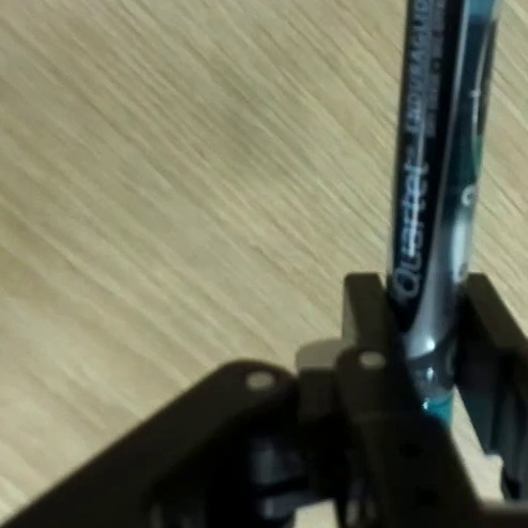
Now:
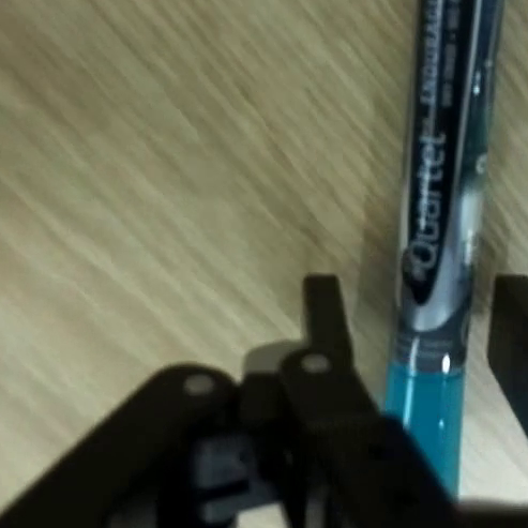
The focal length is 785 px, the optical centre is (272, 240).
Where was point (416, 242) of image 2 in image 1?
moved
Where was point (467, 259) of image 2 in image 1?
moved
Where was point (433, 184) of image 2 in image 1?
moved
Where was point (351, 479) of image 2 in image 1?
on the gripper
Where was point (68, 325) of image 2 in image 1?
[88, 331]
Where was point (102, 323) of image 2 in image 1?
[113, 329]
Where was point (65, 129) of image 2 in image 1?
[73, 188]
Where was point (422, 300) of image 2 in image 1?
moved
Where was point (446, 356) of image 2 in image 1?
moved
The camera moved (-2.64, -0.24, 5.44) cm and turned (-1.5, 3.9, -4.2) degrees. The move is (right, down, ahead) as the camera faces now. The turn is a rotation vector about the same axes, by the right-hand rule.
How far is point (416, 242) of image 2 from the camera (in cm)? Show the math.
Match in image 1: it moved, so can't triangulate
Depth by eye ≈ 15.1 cm
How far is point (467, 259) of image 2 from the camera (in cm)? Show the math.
Match in image 1: it moved, so can't triangulate
Depth by eye ≈ 15.3 cm
